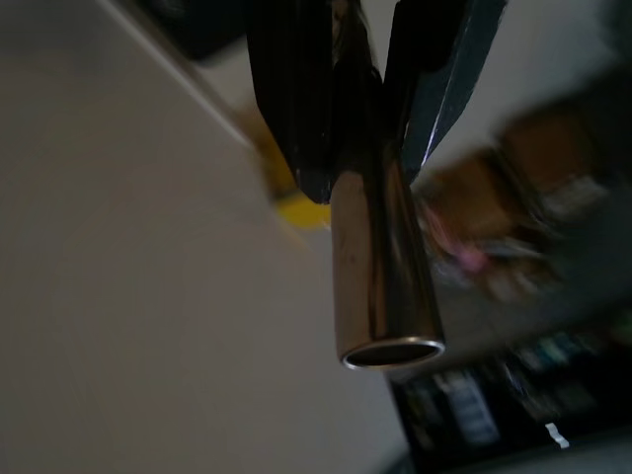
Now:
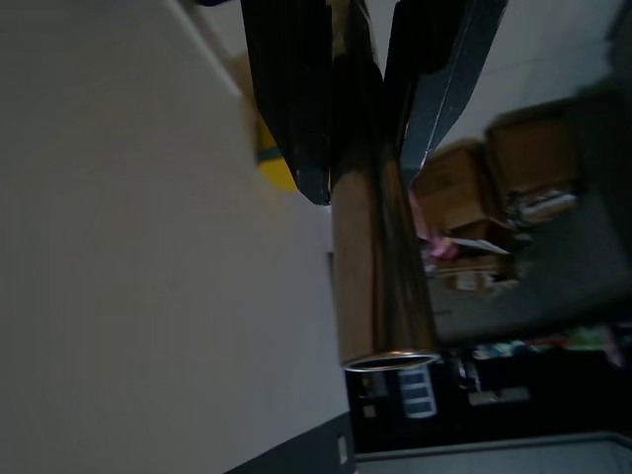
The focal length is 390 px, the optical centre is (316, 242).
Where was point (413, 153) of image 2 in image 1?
on the gripper
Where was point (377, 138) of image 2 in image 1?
on the gripper
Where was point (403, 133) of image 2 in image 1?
on the gripper
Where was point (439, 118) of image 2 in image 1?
on the gripper
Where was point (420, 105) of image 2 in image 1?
on the gripper
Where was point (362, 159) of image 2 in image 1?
on the gripper
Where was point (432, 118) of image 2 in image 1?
on the gripper
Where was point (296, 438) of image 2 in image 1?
out of view
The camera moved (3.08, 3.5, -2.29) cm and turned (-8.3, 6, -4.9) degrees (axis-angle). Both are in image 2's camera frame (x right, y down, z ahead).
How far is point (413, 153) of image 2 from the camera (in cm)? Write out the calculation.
Match in image 1: it moves with the camera, so can't triangulate
Estimated depth ≈ 7.9 cm
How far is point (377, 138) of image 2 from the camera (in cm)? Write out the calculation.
Match in image 1: it moves with the camera, so can't triangulate
Estimated depth ≈ 7.3 cm
